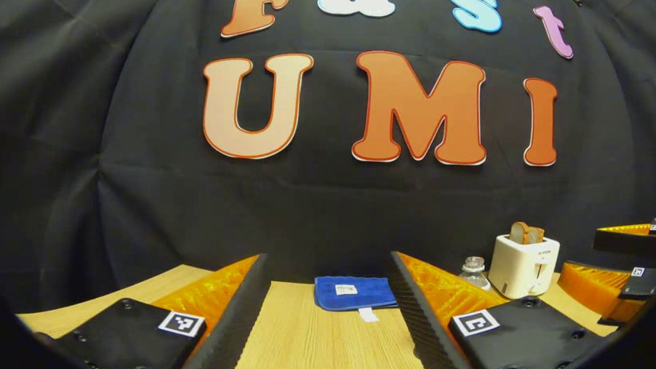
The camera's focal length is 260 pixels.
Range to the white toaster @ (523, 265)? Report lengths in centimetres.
42.3 centimetres
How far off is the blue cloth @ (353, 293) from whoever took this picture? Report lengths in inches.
23.3 inches
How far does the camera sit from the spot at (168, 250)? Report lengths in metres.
0.670 metres
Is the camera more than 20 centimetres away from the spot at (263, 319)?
Yes
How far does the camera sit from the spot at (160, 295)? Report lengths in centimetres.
45.5 centimetres
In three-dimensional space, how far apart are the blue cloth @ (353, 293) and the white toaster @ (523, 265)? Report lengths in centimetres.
41.4 centimetres
